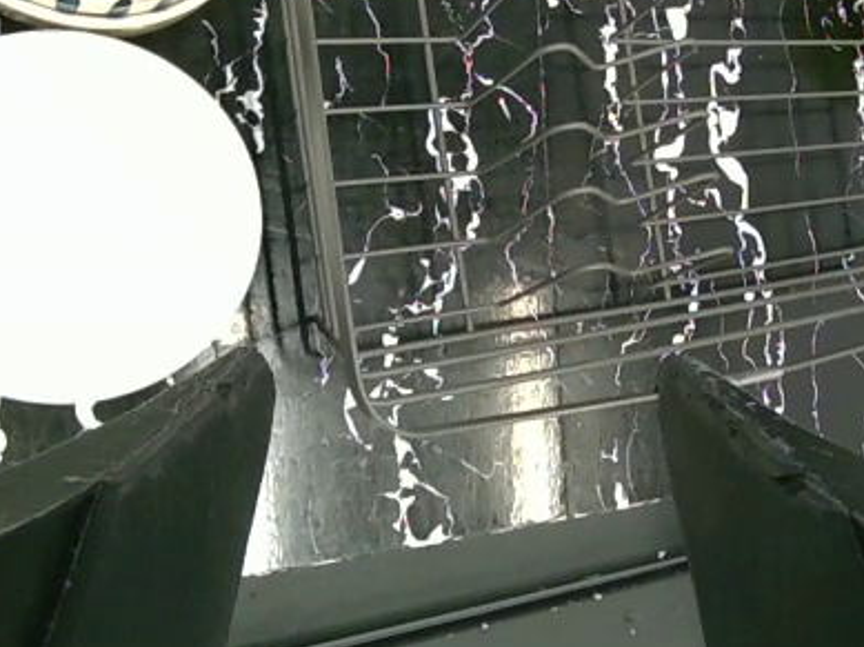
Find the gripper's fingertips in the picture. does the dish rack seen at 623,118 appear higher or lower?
In the picture, the dish rack seen at 623,118 appears higher than the gripper's fingertips.
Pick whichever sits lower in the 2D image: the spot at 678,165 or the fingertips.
The fingertips are lower in the 2D image.
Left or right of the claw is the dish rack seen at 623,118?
The answer is right.
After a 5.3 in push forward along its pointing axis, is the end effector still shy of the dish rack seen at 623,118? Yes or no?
yes
